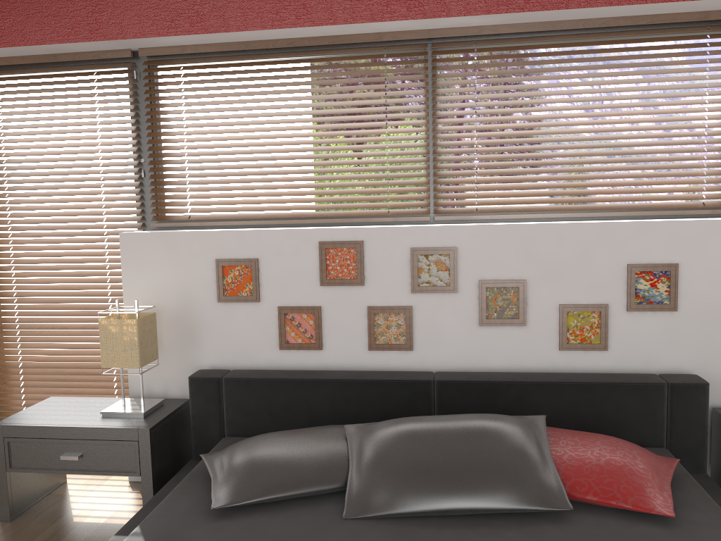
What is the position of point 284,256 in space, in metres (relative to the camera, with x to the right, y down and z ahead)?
(-0.34, -0.06, 2.82)

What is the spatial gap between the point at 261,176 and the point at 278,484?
1.61 metres

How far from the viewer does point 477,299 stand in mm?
2723

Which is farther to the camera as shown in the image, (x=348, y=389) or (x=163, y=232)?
(x=163, y=232)

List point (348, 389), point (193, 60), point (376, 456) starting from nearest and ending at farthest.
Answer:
point (376, 456)
point (348, 389)
point (193, 60)

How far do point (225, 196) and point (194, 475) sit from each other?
1.39 metres

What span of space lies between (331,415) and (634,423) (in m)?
1.23

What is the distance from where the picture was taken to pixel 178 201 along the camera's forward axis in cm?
317

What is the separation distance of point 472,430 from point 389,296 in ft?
2.73

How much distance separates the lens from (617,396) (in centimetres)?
250

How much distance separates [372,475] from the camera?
204 cm

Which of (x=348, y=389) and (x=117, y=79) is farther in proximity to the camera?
(x=117, y=79)

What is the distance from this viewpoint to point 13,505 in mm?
2659

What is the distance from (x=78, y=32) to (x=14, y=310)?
148cm

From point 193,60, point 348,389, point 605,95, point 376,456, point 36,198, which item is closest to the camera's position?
point 376,456

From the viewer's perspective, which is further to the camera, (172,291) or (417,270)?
(172,291)

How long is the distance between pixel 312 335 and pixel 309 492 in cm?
88

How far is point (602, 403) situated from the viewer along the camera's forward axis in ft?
8.23

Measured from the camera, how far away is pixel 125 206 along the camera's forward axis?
3194 millimetres

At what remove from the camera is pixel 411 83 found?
295 cm

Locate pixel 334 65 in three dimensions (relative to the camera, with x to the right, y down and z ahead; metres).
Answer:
(-0.12, -0.98, 2.99)

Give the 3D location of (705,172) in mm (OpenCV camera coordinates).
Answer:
(1552, -442, 2812)

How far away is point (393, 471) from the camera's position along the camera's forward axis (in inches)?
79.3
